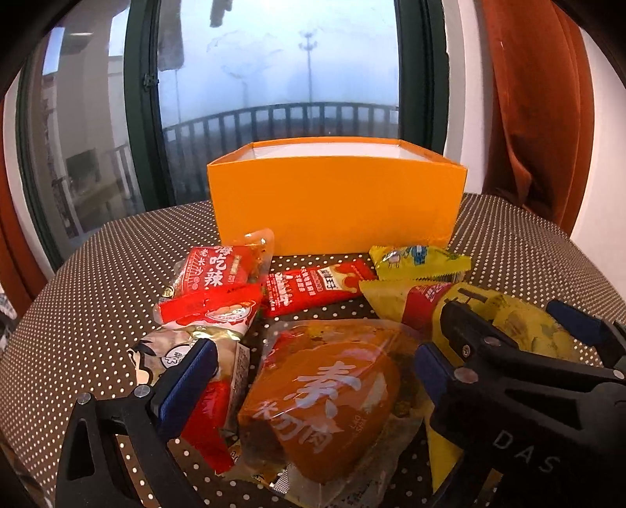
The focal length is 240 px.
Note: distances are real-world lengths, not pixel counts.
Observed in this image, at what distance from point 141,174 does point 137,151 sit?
74 millimetres

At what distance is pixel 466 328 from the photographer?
0.280 ft

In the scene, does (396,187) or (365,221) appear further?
(365,221)

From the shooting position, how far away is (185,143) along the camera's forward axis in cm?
56.3

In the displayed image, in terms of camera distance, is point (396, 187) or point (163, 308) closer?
point (163, 308)

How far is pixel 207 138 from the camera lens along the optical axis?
0.566m

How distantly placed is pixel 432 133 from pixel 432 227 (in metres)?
0.461

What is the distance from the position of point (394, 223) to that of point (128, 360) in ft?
1.031

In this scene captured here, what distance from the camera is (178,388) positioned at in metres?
0.067

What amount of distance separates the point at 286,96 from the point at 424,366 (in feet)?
2.241

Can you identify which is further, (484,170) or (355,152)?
(484,170)

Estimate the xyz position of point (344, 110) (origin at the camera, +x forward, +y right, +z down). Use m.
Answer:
(0.552, 0.077, -0.449)

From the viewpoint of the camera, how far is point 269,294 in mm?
219

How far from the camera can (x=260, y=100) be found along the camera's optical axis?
1.699 feet

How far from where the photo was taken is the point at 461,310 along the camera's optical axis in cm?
9.6

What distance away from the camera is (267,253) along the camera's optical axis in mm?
231

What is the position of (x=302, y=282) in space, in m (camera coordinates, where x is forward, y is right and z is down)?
(0.231, -0.013, 0.010)

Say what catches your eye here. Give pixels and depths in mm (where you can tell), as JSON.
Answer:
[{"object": "red bar", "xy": [313, 287], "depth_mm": 223}, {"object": "open orange box", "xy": [337, 203], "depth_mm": 245}, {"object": "red spicy packet", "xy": [219, 274], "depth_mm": 210}, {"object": "dark-framed window", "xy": [282, 78]}, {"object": "small yellow packet", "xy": [419, 262], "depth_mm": 179}, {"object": "orange clear-wrapped packet", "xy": [325, 399]}]
